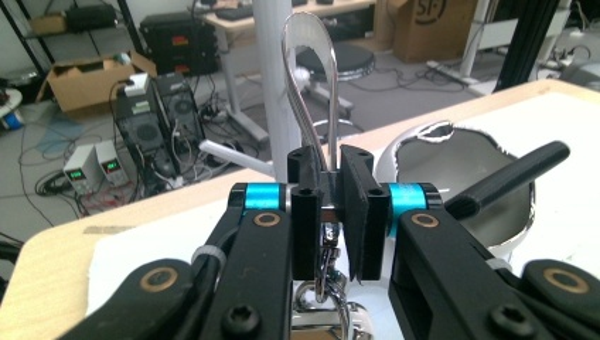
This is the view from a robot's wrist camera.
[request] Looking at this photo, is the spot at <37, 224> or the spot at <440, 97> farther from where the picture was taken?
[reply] The more distant is the spot at <440, 97>.
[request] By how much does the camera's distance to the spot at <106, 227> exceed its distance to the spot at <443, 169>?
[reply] 7 cm behind.
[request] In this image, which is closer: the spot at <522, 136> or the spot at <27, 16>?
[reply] The spot at <522, 136> is nearer the lens.
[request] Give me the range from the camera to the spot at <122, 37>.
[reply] The spot at <122, 37> sits about 243 cm away.
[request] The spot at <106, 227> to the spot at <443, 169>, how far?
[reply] My estimate is 40 cm.
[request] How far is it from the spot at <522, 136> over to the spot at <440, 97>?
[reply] The distance is about 174 cm.
